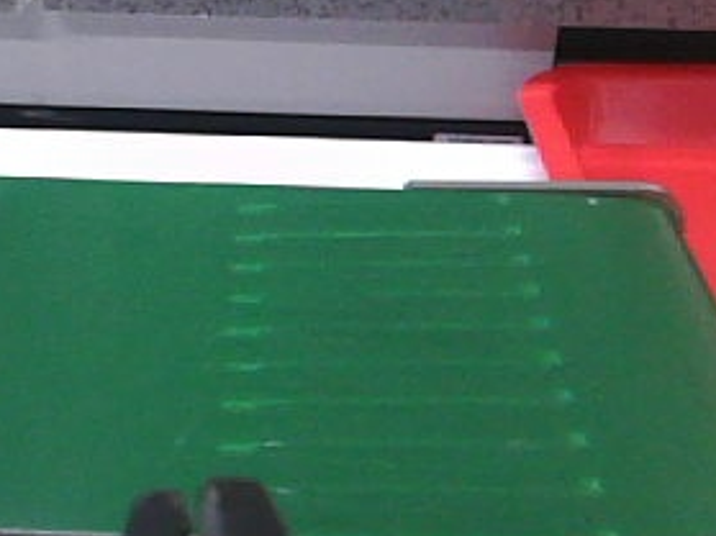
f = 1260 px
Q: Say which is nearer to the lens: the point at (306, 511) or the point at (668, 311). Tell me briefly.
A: Looks like the point at (306, 511).
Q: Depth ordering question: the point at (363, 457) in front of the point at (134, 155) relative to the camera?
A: Yep.
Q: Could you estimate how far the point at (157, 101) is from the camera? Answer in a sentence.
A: I'd estimate 21.9 in.
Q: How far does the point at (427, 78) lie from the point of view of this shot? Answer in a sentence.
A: It's 21.7 in away.
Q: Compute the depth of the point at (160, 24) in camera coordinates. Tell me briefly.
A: Close to 20.8 in.
